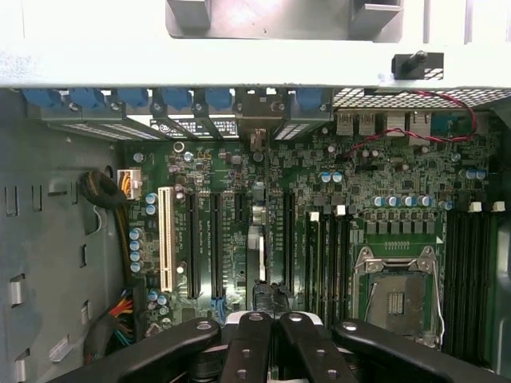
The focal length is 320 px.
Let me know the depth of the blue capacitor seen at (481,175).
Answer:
Approximately 0.266 m.
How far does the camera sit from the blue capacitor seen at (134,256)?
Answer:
Approximately 0.260 m.
